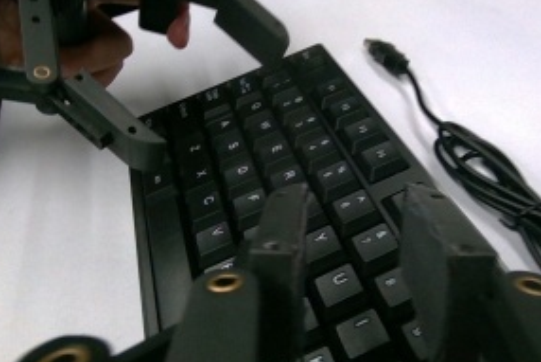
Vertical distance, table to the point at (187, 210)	1.5 centimetres
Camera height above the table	15.4 centimetres
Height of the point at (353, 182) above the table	2.0 centimetres
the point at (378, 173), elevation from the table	2.0 centimetres
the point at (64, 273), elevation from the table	0.0 centimetres
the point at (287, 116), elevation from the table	2.1 centimetres
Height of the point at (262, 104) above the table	2.0 centimetres
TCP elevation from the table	6.4 centimetres
